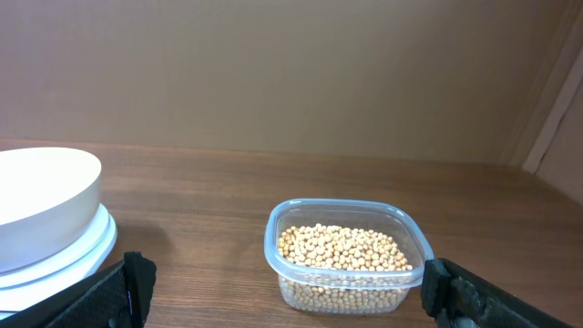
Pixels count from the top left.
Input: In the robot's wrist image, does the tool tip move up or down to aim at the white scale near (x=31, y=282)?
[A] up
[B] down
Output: [B] down
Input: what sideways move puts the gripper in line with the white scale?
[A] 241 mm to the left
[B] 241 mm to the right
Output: [A] 241 mm to the left
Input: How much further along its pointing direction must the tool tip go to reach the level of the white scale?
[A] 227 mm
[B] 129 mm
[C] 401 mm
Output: [B] 129 mm
